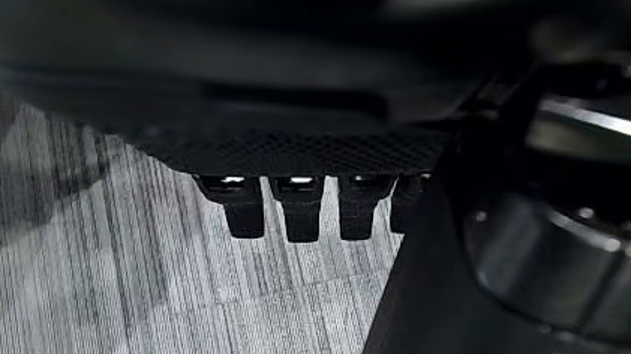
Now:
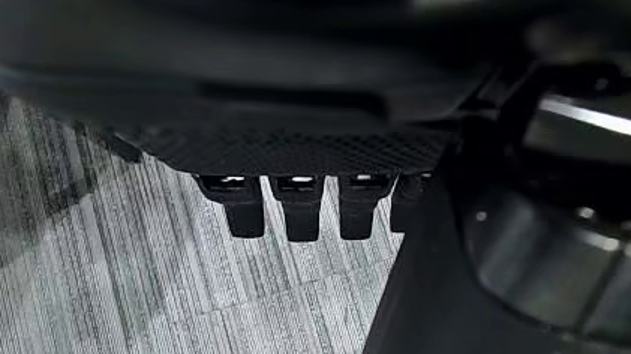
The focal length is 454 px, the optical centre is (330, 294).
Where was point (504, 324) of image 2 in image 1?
on the gripper
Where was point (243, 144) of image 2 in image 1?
on the gripper
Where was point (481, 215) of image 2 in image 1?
on the gripper
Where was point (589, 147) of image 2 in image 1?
on the gripper
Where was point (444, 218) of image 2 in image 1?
on the gripper
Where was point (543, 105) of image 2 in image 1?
on the gripper
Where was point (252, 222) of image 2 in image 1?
on the gripper
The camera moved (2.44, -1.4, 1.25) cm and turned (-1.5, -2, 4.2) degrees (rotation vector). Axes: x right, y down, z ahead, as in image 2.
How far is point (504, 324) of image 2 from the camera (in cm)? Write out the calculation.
Same point in image 1: it moves with the camera, so can't triangulate
Estimated depth: about 5.0 cm
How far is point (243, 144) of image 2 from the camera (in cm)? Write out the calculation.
Same point in image 1: it moves with the camera, so can't triangulate
Estimated depth: about 7.2 cm
